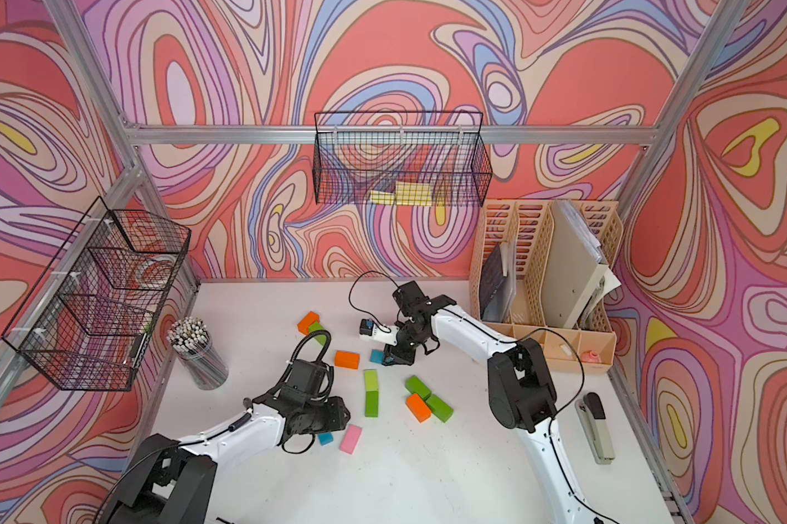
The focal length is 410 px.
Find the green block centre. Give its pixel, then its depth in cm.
(371, 399), 97.4 cm
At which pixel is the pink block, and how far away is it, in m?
(351, 434), 0.920 m
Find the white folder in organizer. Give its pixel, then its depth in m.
(576, 275), 0.883 m
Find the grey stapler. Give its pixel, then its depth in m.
(591, 409), 0.913 m
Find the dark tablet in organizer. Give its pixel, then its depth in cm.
(497, 291), 106.0 cm
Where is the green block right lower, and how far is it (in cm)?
(442, 410), 93.9 cm
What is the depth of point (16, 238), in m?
0.646
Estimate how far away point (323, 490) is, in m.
0.854
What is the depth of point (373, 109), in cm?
89.7
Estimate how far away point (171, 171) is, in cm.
98.8
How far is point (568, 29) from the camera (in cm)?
78.7
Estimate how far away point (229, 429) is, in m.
0.545
